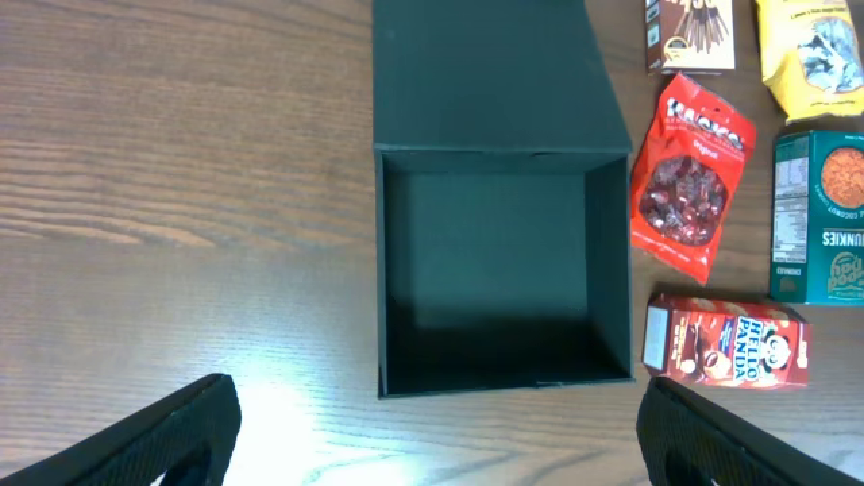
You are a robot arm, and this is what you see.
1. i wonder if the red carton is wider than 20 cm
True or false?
false
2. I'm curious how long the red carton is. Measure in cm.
around 14.4 cm
